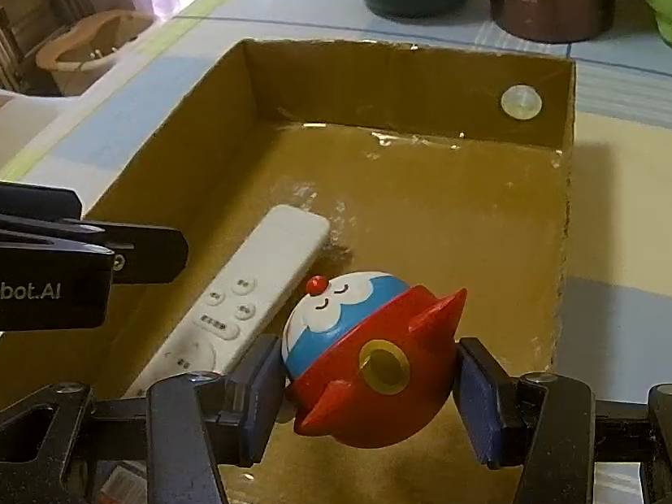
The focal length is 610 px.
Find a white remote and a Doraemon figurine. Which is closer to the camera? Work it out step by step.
White remote: pixel (246, 293), depth ≈ 28.7 cm
Doraemon figurine: pixel (368, 345), depth ≈ 12.0 cm
Compare the depths: 12.0 < 28.7
Answer: Doraemon figurine
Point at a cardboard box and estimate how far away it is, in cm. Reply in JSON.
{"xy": [400, 143], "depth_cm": 38.6}
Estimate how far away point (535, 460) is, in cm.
7.1
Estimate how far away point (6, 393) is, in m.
0.22
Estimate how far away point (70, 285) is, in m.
0.13
